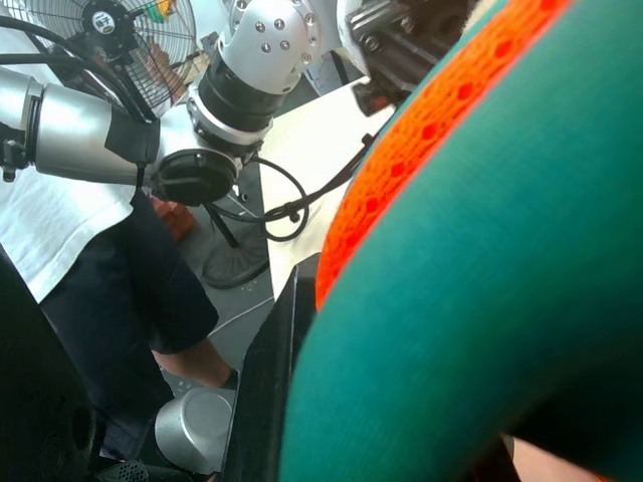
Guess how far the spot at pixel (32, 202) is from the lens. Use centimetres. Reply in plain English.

The depth is 49.9 centimetres.

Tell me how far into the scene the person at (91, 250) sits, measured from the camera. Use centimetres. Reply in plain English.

Roughly 56.6 centimetres from the viewpoint.

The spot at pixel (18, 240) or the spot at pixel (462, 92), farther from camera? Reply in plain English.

The spot at pixel (18, 240), by depth.

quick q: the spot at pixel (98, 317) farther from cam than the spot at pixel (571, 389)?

yes

